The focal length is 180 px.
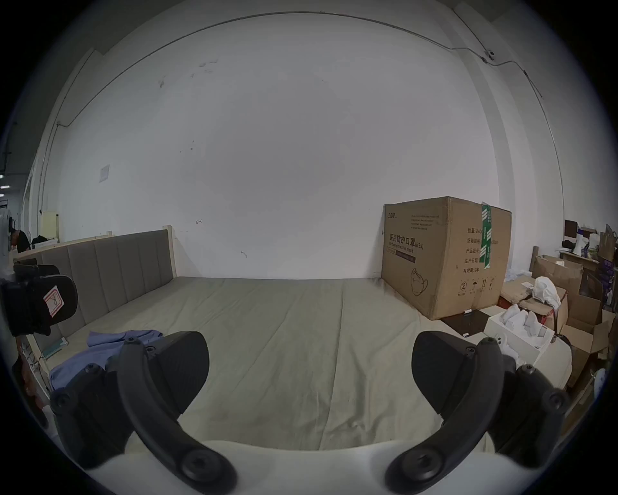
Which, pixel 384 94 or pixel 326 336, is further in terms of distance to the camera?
pixel 384 94

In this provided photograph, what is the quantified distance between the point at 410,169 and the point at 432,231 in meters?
0.670

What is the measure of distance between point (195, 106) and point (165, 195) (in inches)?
28.94

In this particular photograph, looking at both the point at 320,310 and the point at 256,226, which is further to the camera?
the point at 256,226

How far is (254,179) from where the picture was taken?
42.24 inches

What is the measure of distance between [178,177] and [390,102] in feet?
5.376

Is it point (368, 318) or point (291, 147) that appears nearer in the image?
point (368, 318)

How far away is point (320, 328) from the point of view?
23.88 inches

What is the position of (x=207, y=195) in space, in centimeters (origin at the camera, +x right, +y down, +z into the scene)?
(-67.8, -35.3, 107.7)

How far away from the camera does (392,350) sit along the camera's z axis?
1.509ft

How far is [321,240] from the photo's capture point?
3.753 ft

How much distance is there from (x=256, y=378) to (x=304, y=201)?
96.0 centimetres

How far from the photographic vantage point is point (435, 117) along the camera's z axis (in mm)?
972

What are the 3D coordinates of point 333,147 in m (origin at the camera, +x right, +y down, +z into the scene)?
(0.158, -0.639, 1.049)

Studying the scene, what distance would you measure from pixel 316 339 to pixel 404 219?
0.736 m

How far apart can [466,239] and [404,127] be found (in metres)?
0.953

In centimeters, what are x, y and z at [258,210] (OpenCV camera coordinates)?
(-31.3, -23.1, 110.5)

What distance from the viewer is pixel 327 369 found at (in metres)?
0.410

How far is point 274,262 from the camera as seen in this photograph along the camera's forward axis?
3.803 ft

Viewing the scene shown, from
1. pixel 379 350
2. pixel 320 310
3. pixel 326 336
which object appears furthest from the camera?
pixel 320 310

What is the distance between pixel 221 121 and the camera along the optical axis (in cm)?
99.3

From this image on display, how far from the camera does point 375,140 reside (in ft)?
3.402

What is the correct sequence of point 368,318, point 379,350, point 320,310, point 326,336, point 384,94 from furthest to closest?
point 384,94
point 320,310
point 368,318
point 326,336
point 379,350
